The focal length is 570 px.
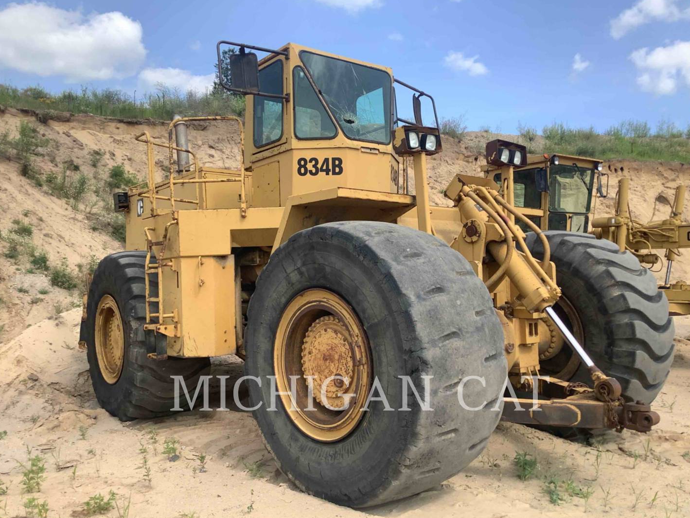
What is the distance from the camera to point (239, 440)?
4.15 meters

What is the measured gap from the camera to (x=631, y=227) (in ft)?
30.0

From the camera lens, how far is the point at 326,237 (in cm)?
304

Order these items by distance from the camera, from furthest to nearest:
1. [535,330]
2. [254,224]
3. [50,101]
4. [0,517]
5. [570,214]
[50,101]
[570,214]
[254,224]
[535,330]
[0,517]

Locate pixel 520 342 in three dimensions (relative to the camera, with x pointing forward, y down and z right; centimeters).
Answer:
(357, 53, 110)

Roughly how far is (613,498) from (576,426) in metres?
0.48

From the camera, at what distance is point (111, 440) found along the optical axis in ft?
14.1

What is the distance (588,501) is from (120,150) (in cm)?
1630

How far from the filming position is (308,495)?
298 cm

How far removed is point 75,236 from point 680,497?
42.4ft

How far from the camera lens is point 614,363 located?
3.95 metres

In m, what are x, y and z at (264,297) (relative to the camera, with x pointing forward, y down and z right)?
(3.44, 0.24, -0.49)

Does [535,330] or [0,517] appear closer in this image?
[0,517]

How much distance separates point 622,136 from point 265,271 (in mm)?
24158

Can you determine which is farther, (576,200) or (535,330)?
(576,200)

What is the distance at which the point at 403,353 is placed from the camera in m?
2.58

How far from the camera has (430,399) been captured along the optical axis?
249cm

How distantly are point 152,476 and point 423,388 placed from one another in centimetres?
191

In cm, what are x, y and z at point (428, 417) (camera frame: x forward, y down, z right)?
(249, 70, 37)

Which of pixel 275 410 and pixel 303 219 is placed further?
pixel 303 219

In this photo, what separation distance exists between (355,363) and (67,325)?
19.0 feet

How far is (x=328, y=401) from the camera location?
313cm

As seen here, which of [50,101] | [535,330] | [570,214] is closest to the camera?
[535,330]
